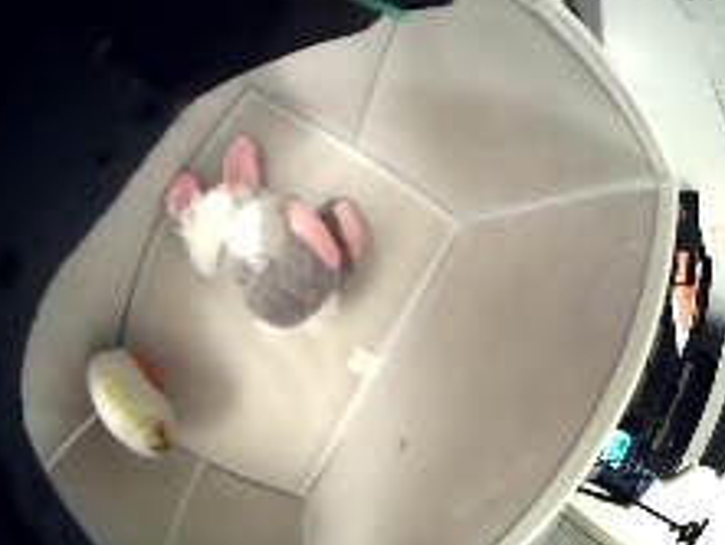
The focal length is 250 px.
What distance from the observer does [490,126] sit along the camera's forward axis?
0.335ft

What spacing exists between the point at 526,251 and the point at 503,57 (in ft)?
0.337

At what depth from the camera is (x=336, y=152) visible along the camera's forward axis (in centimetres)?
19.8

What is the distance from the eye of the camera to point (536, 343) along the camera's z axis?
0.296 feet

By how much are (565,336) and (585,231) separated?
0.176 ft

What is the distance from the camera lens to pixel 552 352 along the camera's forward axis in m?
0.079

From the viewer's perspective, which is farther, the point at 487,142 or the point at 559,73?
the point at 487,142

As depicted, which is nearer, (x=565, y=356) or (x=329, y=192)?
(x=565, y=356)

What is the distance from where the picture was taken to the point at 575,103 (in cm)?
6.1

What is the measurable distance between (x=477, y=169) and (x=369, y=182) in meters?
0.096

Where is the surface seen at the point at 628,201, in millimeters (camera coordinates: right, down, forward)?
(113, -32, 66)

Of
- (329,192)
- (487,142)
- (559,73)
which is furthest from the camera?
(329,192)

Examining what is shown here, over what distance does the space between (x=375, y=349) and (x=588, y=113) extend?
217 mm

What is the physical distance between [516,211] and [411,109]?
3.79 inches

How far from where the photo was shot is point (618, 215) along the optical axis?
0.229 ft

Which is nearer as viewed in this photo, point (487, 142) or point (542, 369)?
point (542, 369)

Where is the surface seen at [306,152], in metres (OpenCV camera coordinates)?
(-0.050, -0.101, 0.199)

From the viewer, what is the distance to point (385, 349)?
0.213 m

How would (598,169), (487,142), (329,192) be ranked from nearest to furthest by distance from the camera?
(598,169), (487,142), (329,192)

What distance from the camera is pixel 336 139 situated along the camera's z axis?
0.632ft

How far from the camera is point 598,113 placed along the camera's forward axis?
57 mm

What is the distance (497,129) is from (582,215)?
63 millimetres

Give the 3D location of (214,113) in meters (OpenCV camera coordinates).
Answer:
(-0.128, -0.129, 0.168)
